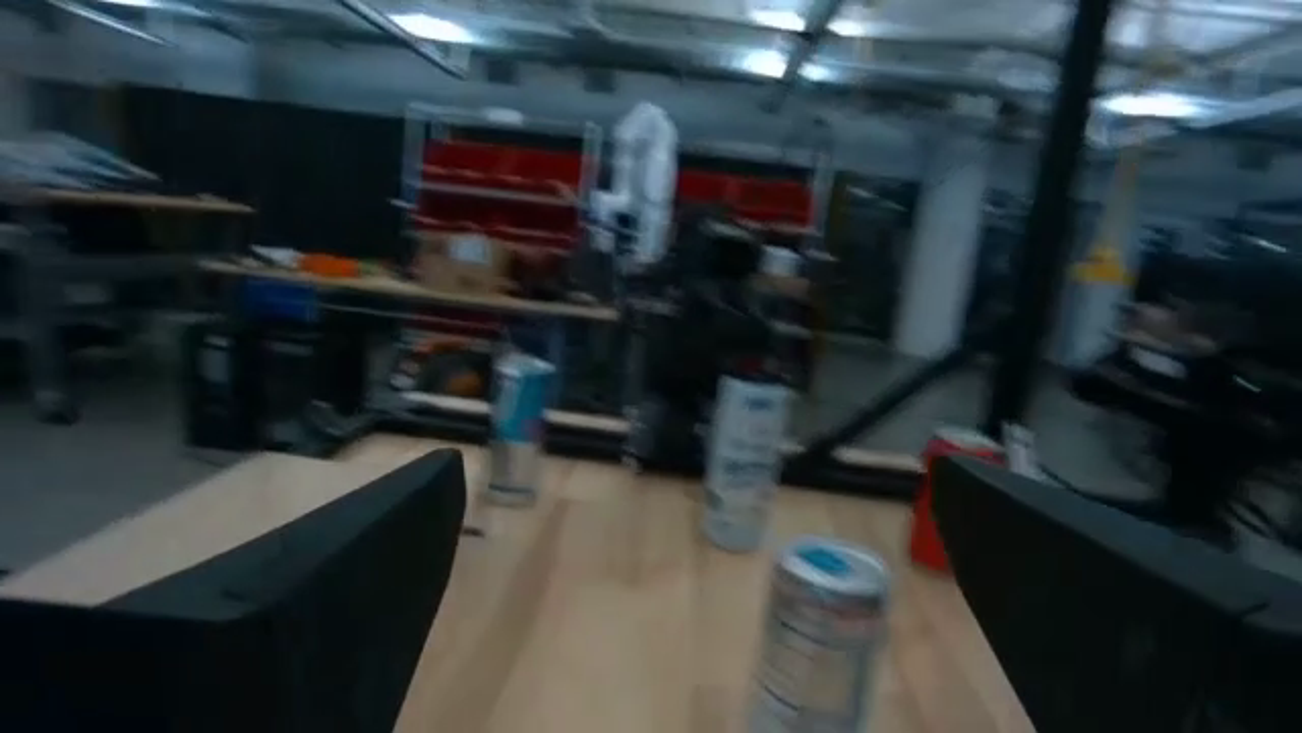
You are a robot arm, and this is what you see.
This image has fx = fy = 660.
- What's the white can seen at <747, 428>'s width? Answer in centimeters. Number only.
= 6.3
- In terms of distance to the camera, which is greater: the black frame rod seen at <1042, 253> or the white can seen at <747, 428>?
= black frame rod
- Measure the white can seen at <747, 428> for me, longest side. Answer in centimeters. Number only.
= 15.7
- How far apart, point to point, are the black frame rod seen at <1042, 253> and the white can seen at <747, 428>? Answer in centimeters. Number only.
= 40.0
